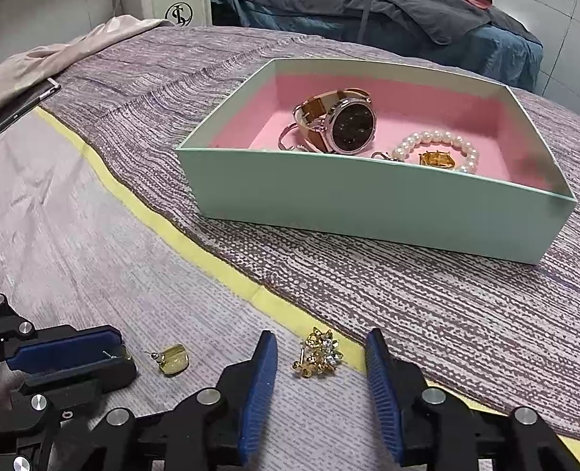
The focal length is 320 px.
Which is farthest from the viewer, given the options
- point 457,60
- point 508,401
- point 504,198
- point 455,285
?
point 457,60

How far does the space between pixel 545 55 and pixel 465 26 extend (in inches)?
25.46

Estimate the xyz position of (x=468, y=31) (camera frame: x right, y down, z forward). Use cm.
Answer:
(42.4, -52.7, 56.7)

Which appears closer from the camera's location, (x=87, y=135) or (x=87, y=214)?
(x=87, y=214)

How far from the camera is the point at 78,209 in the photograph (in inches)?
7.42

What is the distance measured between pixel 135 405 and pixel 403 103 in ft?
0.89

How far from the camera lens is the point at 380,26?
2.248 feet

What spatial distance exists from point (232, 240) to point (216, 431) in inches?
4.44

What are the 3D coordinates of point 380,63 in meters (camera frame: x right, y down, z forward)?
(0.068, -0.139, 0.215)

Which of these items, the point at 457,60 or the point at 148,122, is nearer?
the point at 148,122

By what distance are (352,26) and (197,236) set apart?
36.33 inches

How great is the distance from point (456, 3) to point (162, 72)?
0.77m

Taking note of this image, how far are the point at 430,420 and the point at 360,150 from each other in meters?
0.18

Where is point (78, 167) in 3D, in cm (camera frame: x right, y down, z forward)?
(-18.2, -6.0, 21.9)

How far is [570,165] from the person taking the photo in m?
0.19

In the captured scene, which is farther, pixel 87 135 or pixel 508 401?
pixel 87 135

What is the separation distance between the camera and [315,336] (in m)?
0.12

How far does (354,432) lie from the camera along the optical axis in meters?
0.10

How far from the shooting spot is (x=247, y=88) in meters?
0.21

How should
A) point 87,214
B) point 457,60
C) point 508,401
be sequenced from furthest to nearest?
1. point 457,60
2. point 87,214
3. point 508,401

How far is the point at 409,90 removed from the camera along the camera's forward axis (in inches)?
8.73

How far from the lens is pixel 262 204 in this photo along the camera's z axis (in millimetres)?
161

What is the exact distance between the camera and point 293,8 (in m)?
1.00
